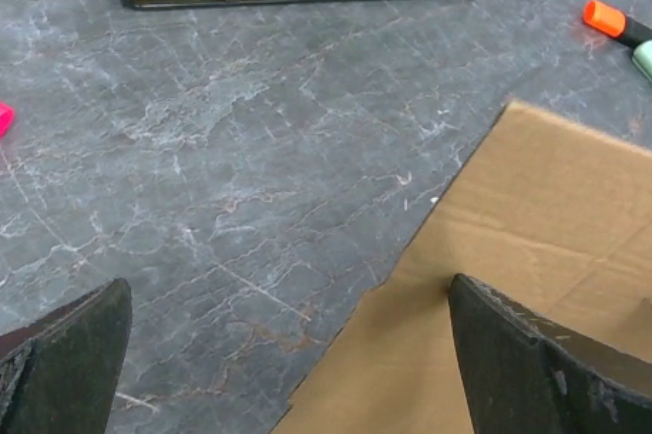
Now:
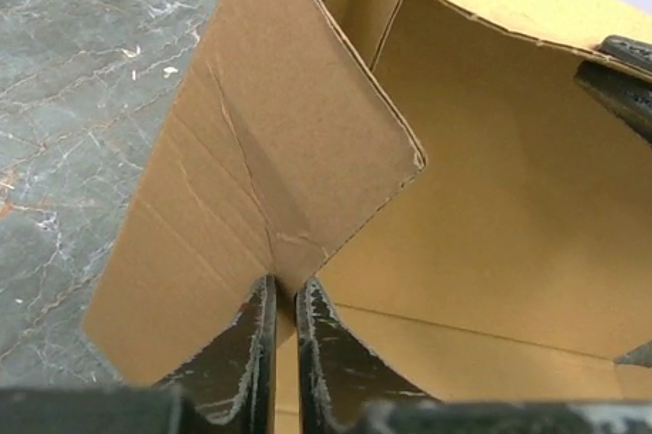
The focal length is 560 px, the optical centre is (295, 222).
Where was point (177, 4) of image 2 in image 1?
[443, 125]
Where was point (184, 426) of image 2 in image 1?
on the gripper
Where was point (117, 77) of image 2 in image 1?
[392, 206]
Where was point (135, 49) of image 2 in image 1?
[407, 175]
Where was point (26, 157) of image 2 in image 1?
[320, 288]
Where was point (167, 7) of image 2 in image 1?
[434, 128]
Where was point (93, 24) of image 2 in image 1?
[373, 146]
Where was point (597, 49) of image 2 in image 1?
out of view
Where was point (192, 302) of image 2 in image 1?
out of view
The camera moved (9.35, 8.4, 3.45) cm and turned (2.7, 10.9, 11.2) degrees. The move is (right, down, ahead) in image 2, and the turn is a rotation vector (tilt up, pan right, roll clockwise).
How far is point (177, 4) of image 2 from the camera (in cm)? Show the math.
Match in image 1: (443, 125)
Lens distortion: small
Without the rotation = (443, 125) rotated by (-2.7, -10.9, -11.2) degrees = (315, 139)
Parallax in x = 315 − 177 = 138 px
Pixels from centre = 315 − 295 = 20 px
Depth = (focal length × move right − pixels from centre × move ahead) ÷ parallax = (560 × 9.35 − 20 × 3.45) ÷ 138 = (5236 − 69) ÷ 138 = 5167 ÷ 138 = 37.4 cm
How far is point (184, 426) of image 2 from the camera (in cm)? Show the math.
Match in image 1: it moves with the camera, so can't triangulate
Depth by eye ≈ 3.9 cm
